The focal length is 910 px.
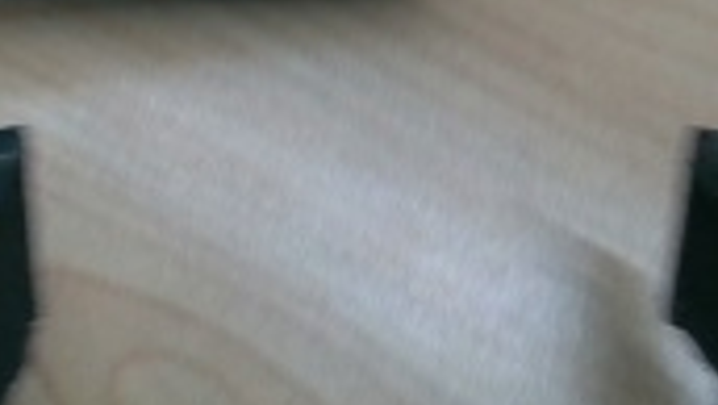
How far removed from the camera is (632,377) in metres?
0.118

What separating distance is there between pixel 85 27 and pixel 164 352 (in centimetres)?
5.2

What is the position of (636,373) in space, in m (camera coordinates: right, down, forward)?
(0.034, 0.021, 0.118)

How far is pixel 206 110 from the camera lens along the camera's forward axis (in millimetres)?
130

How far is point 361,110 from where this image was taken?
5.11 inches

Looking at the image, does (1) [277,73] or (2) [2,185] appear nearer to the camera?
(2) [2,185]

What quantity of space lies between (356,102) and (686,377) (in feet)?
0.182

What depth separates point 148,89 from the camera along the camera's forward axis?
0.131 meters

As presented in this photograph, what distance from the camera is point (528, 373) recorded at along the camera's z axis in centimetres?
11.8

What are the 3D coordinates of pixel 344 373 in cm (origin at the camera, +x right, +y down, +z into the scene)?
(-0.2, 2.1, 11.7)

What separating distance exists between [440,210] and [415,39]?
2.7cm

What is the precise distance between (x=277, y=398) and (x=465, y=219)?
0.113ft

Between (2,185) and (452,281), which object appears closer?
(2,185)

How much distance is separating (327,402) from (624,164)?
0.169 feet

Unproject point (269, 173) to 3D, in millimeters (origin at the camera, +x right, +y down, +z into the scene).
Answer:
(-13, -4, 126)

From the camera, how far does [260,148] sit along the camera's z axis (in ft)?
0.419

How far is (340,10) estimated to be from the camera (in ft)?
0.445

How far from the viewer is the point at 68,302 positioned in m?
0.120

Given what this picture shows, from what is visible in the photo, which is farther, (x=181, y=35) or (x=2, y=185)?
(x=181, y=35)

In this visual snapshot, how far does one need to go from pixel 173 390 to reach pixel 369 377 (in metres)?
0.025

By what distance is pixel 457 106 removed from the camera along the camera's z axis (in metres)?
0.130
